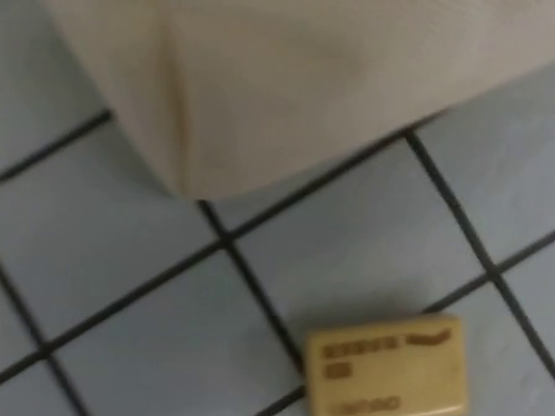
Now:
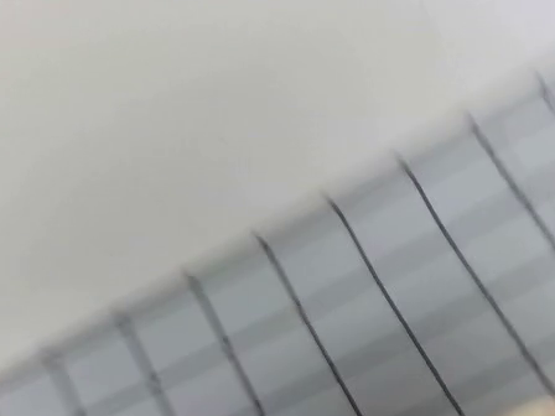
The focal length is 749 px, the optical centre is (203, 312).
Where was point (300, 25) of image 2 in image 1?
out of view
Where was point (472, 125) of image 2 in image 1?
out of view
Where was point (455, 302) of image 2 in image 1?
out of view
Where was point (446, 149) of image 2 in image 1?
out of view
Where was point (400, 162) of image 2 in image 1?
out of view
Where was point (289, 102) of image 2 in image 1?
out of view
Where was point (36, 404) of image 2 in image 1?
out of view
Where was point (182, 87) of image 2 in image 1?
out of view
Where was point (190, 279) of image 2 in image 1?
out of view
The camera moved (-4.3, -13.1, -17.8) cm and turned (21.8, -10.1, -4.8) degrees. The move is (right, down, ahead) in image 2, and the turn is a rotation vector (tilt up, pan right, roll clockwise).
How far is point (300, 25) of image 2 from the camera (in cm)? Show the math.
Match in image 1: out of view, so can't triangulate
Depth ≈ 35.9 cm
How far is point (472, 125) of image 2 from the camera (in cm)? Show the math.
Match in image 1: out of view, so can't triangulate
Depth ≈ 45.5 cm
